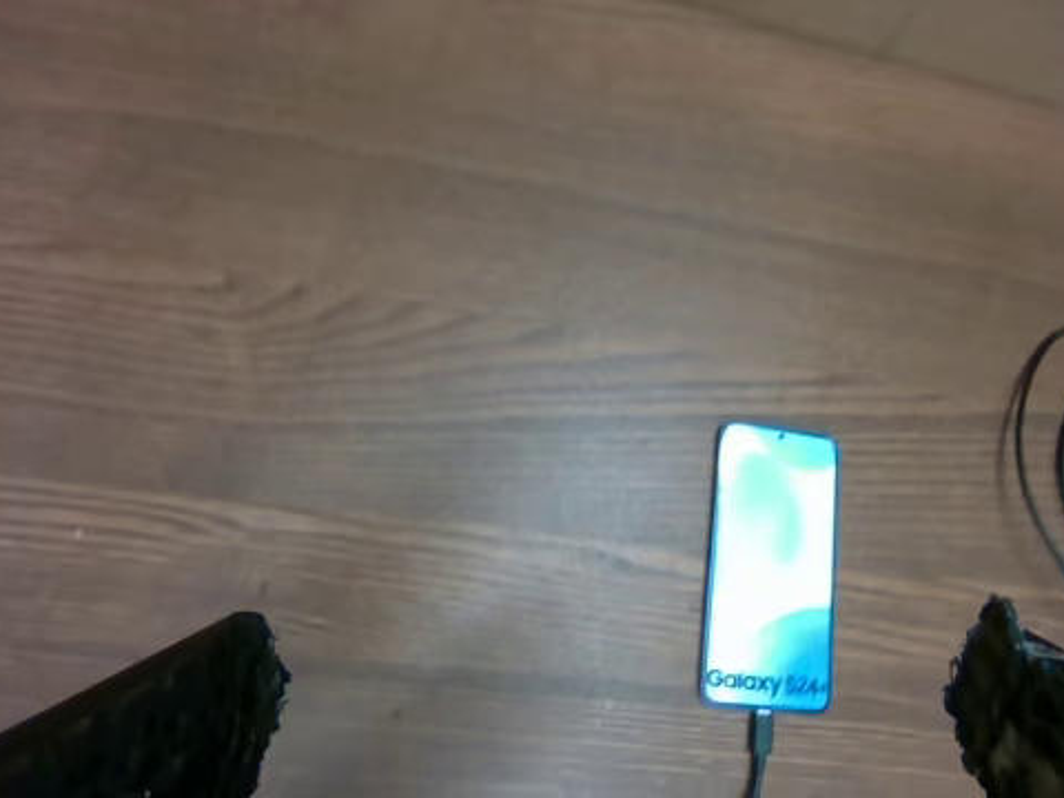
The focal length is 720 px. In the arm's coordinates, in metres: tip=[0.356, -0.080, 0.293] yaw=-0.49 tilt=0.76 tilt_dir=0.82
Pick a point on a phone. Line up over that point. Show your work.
Phone: at (770, 595)
Going straight down, the gripper lands at: (484, 614)
Offset right in the image ≈ 0.159 m
Offset up in the image ≈ 0.012 m
Image right, in the arm's axes = (cos(yaw), sin(yaw)) = (cos(-0.49), sin(-0.49)) = (0.882, -0.471)
Image up, in the arm's axes = (-sin(yaw), cos(yaw)) = (0.471, 0.882)
Move = offset right × image right + offset up × image up = 0.159 × (0.882, -0.471) + 0.012 × (0.471, 0.882) = (0.146, -0.064) m
Target = tip + move = (0.356, -0.080) + (0.146, -0.064) = (0.502, -0.144) m
Length of the move = √(0.146² + (-0.064)²) = 0.159 m
Lined up before the move (within 0.02 m)? 0.159 ≥ 0.02, so no
